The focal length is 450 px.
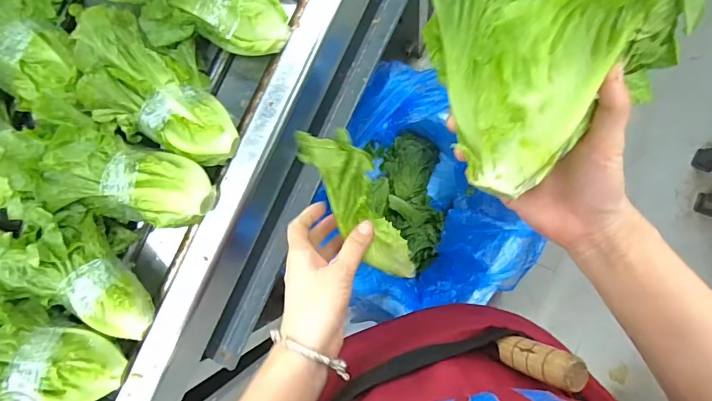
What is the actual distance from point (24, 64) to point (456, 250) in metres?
0.818

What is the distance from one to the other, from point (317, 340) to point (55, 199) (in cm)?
34.2

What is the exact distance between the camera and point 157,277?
0.584 metres

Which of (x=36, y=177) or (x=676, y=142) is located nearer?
(x=36, y=177)

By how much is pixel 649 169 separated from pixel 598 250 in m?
1.171

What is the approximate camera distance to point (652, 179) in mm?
1244

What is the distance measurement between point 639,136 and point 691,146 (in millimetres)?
129

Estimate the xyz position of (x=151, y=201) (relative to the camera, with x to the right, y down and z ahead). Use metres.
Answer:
(-0.219, 0.001, 0.478)

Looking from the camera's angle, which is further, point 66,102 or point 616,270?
point 66,102

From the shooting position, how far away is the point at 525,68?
0.242m

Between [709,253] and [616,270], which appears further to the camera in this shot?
[709,253]

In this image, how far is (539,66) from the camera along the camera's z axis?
0.238 m

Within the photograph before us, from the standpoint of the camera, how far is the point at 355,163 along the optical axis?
37.2 cm

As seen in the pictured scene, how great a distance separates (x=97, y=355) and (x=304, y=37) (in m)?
0.437

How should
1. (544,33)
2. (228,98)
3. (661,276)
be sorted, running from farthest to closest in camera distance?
1. (228,98)
2. (661,276)
3. (544,33)

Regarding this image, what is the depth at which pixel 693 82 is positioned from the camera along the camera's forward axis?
123.2cm

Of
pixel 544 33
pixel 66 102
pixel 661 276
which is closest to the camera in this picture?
pixel 544 33

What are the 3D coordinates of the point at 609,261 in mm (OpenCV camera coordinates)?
(167, 40, 293)

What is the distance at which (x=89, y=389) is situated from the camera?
49.0 centimetres

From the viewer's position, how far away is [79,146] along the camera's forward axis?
475 millimetres

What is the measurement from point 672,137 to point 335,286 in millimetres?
1291

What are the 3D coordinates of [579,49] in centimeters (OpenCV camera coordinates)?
(12.1, -8.2, 24.2)

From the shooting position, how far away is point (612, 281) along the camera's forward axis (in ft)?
0.972
